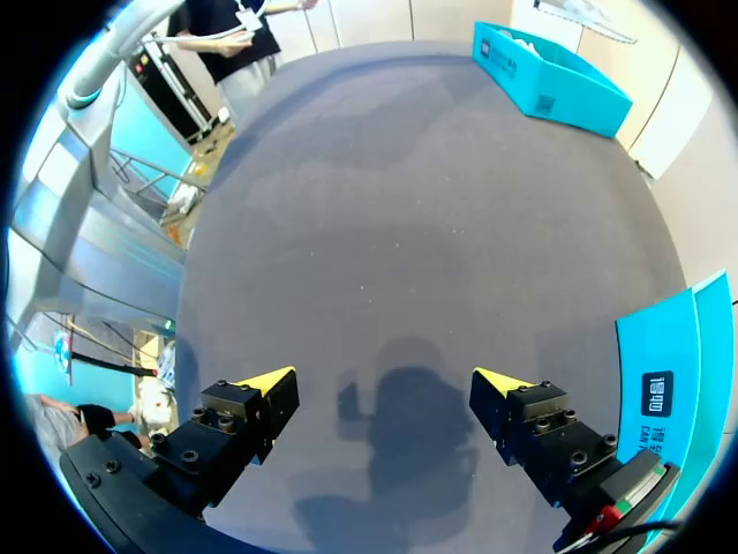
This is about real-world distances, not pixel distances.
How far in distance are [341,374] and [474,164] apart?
1.071 ft

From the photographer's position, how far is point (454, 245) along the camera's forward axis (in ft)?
0.883

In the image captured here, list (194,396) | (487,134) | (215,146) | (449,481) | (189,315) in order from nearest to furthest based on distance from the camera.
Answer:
(449,481) < (194,396) < (189,315) < (487,134) < (215,146)

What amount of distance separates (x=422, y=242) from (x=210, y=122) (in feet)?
10.370

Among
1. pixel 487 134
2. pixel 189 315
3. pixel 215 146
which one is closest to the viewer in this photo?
pixel 189 315

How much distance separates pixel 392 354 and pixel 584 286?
10.09 inches

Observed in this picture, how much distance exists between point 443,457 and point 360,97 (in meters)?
0.608

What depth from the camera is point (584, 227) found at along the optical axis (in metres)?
0.258

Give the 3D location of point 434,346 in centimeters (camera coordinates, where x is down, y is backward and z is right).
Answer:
(6.4, -23.8, 5.0)

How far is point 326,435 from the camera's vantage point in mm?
218

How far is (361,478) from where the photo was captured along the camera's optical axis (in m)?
0.199

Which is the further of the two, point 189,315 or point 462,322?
point 189,315

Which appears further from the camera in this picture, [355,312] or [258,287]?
[258,287]

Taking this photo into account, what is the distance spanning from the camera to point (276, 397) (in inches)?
3.13

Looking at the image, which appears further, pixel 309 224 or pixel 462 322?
pixel 309 224

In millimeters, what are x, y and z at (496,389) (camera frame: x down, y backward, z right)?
(40, -80, 42)

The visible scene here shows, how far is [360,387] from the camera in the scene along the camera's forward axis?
0.232 m

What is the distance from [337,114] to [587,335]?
21.25 inches

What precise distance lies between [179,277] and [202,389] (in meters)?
0.482

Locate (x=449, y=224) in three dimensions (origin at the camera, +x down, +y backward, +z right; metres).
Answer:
(-0.071, -0.278, 0.077)

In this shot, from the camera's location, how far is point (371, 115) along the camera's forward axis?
1.197 ft

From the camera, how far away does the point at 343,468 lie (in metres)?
0.205

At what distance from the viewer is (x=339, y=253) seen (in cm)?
28.1
